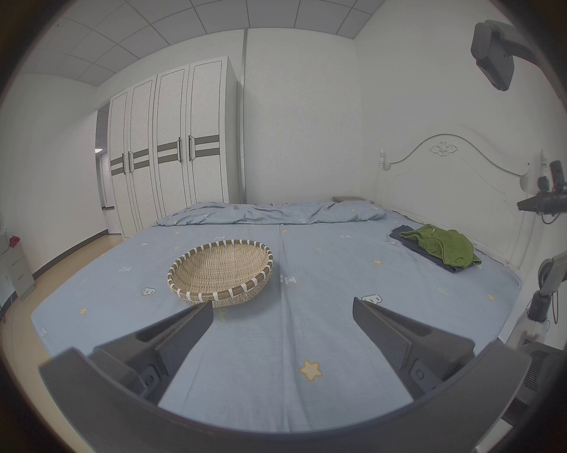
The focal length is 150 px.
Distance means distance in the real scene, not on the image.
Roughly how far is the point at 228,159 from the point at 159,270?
4.000ft

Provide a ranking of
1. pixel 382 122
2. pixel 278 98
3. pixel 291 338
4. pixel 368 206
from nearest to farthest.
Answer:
1. pixel 291 338
2. pixel 368 206
3. pixel 382 122
4. pixel 278 98

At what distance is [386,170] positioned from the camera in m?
1.290

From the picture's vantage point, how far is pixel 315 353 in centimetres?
21.7

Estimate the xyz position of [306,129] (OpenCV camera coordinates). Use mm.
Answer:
(281, -1199, 1673)

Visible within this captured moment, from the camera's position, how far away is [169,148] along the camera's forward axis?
1.161 m

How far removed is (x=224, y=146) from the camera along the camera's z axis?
122.3 centimetres

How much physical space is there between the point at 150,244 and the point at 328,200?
1.885m

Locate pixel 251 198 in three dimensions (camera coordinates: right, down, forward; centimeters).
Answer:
(-40.0, -35.9, 190.4)

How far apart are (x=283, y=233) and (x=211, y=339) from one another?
570mm

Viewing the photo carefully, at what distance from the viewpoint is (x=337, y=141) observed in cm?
173.7

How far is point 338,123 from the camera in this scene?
165.8cm

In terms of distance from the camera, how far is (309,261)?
1.667 ft

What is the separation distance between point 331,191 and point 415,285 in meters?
1.731

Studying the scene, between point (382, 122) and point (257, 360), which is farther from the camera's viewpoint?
point (382, 122)

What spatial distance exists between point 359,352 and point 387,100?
1.919 meters

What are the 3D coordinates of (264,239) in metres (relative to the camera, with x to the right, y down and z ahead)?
(-0.085, 0.054, 0.686)

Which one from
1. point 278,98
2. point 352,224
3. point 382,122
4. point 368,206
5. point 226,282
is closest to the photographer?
point 226,282

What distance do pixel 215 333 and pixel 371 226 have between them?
3.010 ft

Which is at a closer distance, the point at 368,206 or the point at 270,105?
the point at 368,206

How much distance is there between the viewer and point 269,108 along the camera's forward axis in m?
1.558

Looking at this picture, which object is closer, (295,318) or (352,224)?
(295,318)

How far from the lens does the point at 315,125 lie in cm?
166.1
